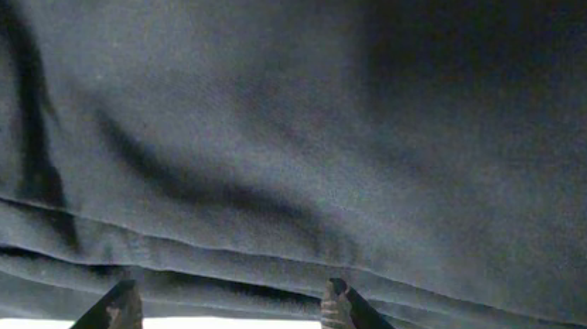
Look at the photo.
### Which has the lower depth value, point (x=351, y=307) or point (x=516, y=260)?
The nearer to the camera, of point (x=351, y=307) and point (x=516, y=260), is point (x=351, y=307).

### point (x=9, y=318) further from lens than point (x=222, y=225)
yes

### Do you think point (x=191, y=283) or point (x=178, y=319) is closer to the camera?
Out of point (x=191, y=283) and point (x=178, y=319), closest to the camera is point (x=191, y=283).

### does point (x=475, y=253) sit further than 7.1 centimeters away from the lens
yes

